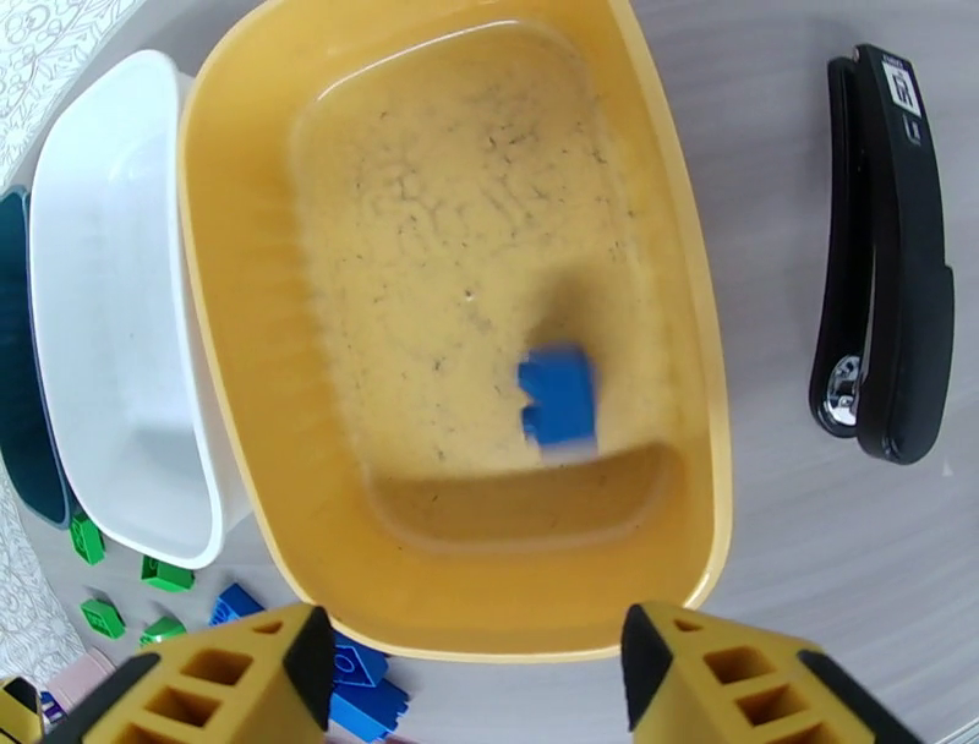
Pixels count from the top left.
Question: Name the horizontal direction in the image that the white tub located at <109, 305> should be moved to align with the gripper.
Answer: Right

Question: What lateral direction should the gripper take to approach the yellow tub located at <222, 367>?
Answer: Left

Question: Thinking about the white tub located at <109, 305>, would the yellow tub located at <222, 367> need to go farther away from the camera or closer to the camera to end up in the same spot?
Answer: Farther

